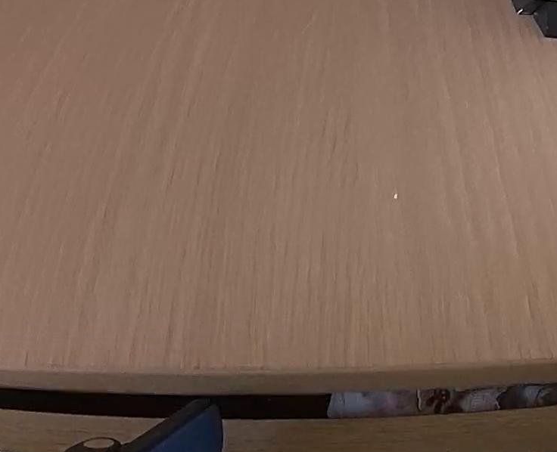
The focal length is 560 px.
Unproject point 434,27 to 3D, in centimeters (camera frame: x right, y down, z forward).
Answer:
(5.8, -7.9, 20.6)

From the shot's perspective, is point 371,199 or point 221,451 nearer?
point 221,451

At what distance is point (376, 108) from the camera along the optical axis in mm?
183

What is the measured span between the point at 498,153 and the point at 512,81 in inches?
1.45

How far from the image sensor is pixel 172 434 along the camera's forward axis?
10.5cm

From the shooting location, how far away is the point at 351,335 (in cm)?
13.8

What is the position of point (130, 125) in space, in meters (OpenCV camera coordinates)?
(-0.054, -0.036, 0.195)

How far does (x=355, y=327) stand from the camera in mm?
139

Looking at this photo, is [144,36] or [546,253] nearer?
[546,253]

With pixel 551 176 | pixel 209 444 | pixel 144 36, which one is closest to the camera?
pixel 209 444

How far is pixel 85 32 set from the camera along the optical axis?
238 mm

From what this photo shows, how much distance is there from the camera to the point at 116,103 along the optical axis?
204 mm

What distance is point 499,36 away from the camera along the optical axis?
0.199m

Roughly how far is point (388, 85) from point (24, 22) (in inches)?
7.55

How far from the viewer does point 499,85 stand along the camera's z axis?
18.4 cm

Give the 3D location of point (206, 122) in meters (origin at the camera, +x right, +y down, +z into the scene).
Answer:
(-0.025, -0.035, 0.191)

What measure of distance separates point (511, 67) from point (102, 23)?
177mm

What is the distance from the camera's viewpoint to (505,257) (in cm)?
14.5

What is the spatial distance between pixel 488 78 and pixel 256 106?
0.269ft

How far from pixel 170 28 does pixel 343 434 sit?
0.178 m

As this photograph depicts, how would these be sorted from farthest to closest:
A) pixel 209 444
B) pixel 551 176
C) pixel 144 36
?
pixel 144 36, pixel 551 176, pixel 209 444
